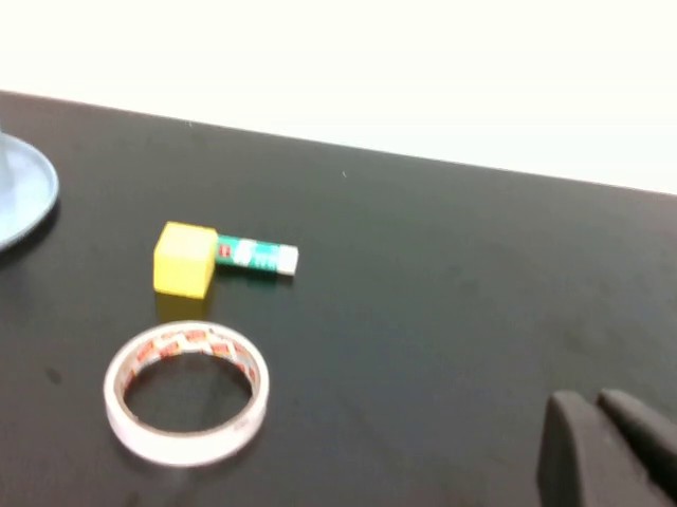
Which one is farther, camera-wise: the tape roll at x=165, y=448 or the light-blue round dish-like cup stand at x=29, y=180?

light-blue round dish-like cup stand

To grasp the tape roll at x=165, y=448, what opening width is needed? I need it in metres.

0.090

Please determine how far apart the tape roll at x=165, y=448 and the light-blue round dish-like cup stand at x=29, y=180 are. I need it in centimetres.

28.6

